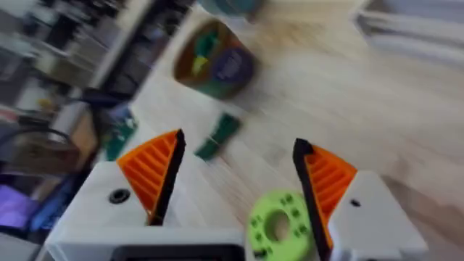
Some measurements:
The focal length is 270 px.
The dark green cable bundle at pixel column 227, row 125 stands 3 centimeters high.
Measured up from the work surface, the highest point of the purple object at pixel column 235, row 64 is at 8 centimeters.
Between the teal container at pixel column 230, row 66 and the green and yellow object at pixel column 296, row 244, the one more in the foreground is the green and yellow object.
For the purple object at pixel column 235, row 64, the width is 6 centimeters.
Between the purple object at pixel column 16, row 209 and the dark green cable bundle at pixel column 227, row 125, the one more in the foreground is the dark green cable bundle.
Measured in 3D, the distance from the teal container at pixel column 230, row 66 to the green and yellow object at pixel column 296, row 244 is 30 centimeters.
